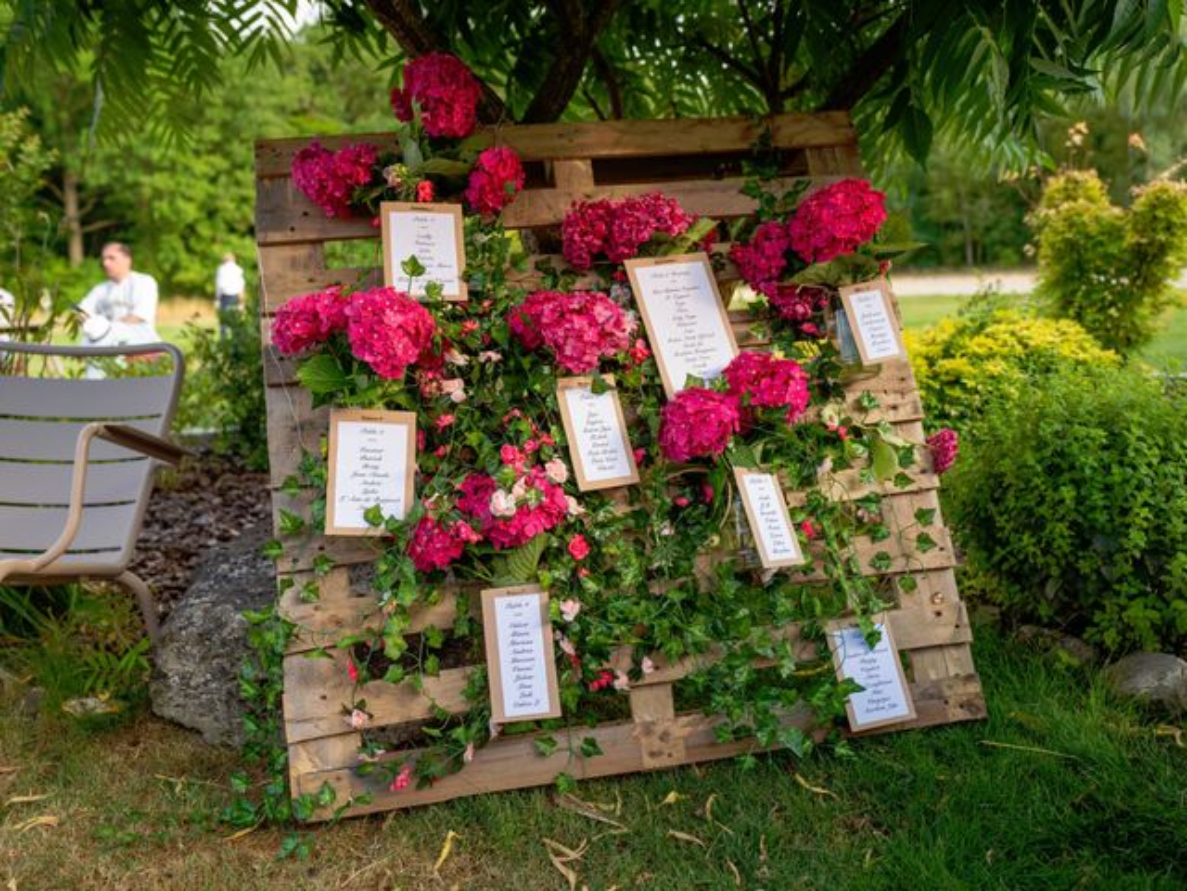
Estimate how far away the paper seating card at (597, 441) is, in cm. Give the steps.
Edge pixels: (584, 377), (609, 489)
True size ~ 25.5 cm
Size in the image = sqrt((609 - 584)**2 + (489 - 377)**2) = 115 px
Focal length ~ 1060 px
Depth = focal length * true size / size in the image = 1060 * 25.5 / 115 = 235.0 cm
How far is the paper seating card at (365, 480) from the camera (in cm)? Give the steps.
Edge pixels: (370, 409), (370, 536)
True size ~ 26.4 cm
Size in the image = 536 - 409 = 127 px
Depth = focal length * true size / size in the image = 1060 * 26.4 / 127 = 220.3 cm
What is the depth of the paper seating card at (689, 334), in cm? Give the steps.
Edge pixels: (667, 256), (707, 381)
True size ~ 30.5 cm
Size in the image = sqrt((707 - 667)**2 + (381 - 256)**2) = 131 px
Depth = focal length * true size / size in the image = 1060 * 30.5 / 131 = 246.8 cm
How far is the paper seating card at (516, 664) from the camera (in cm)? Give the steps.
Edge pixels: (513, 587), (525, 722)
True size ~ 28.5 cm
Size in the image = sqrt((525 - 513)**2 + (722 - 587)**2) = 136 px
Depth = focal length * true size / size in the image = 1060 * 28.5 / 136 = 222.1 cm
